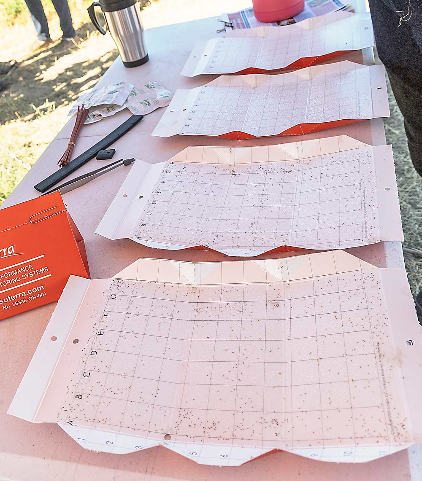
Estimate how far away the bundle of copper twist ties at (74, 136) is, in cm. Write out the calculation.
Edges: (83, 105), (60, 167)
Real size ≈ 16.5 cm
Apparent size = √((83 − 60)² + (167 − 105)²) = 66 px
Focal length ≈ 460 px
Depth = focal length × real size / apparent size = 460 × 16.5 / 66 = 115.0 cm
